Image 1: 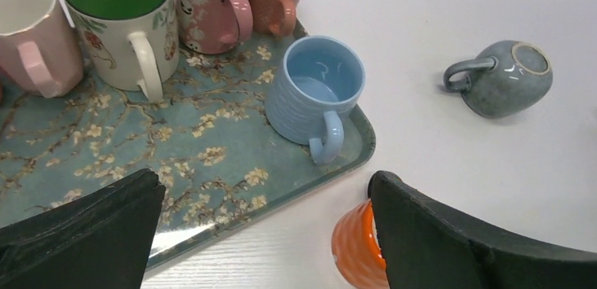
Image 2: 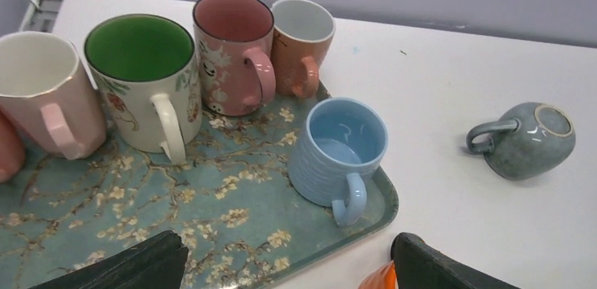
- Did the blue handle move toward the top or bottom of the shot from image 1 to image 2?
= bottom
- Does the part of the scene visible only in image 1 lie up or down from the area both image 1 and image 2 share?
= down
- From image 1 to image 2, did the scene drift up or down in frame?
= down
